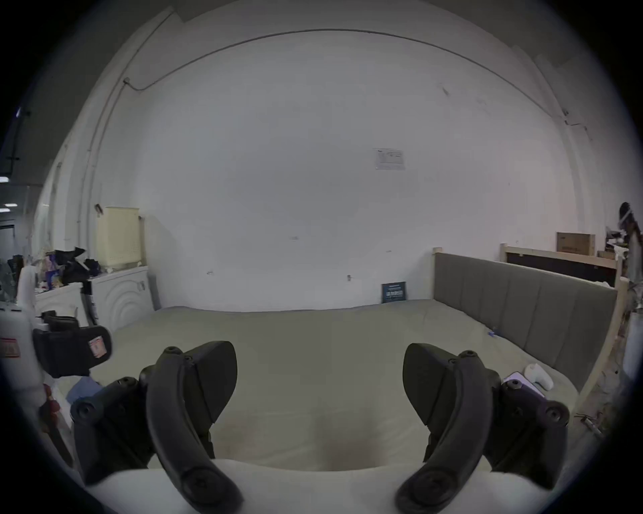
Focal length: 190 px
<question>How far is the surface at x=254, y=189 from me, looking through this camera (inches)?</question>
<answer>That's 46.2 inches.</answer>
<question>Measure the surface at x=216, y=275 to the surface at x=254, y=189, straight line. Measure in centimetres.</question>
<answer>65.4 centimetres</answer>
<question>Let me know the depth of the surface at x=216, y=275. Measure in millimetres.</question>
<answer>Its depth is about 1218 millimetres.</answer>
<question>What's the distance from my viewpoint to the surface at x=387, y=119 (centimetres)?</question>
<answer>Somewhere near 111.2 centimetres.</answer>
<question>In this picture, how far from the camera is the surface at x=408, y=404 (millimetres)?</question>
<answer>Somewhere near 374 millimetres.</answer>
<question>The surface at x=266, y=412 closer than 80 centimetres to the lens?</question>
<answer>yes</answer>
